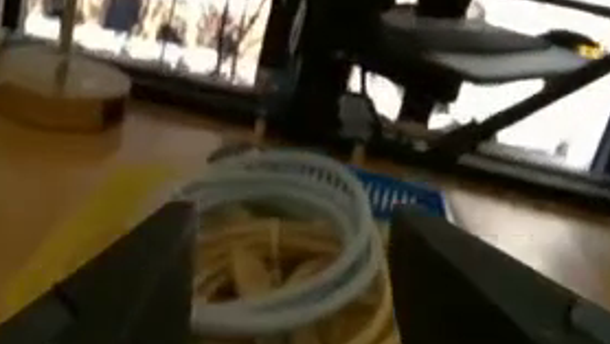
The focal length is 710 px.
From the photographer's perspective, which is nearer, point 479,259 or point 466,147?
point 479,259

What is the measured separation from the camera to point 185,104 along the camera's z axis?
2.527ft

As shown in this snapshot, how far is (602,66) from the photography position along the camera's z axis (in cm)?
73.5

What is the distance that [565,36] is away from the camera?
4.897ft

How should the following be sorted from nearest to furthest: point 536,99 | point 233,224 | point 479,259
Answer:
1. point 479,259
2. point 233,224
3. point 536,99

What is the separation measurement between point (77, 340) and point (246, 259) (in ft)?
1.043

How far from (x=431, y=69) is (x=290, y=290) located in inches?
28.35

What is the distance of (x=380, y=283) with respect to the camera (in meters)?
0.347

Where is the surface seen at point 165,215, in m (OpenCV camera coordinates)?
(-0.020, 0.006, 0.100)

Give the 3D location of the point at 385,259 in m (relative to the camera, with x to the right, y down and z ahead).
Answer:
(0.039, 0.044, 0.372)

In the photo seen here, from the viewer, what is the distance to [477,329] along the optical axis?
0.265ft

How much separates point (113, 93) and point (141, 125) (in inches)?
1.81

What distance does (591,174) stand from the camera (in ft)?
2.736

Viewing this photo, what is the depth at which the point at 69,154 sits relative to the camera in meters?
0.590

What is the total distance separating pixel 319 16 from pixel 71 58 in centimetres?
26.1

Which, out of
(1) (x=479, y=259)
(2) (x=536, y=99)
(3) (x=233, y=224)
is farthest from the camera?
(2) (x=536, y=99)

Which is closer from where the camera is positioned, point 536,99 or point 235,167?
point 235,167

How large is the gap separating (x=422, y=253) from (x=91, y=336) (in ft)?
0.151

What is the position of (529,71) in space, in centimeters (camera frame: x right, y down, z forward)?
(33.5, -15.4, 110.6)

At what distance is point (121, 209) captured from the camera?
1.309 feet

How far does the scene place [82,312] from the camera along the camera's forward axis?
0.069 meters
